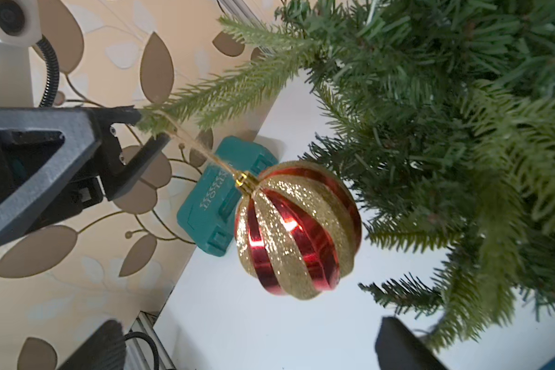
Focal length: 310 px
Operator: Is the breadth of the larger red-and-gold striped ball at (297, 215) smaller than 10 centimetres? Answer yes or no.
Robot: yes
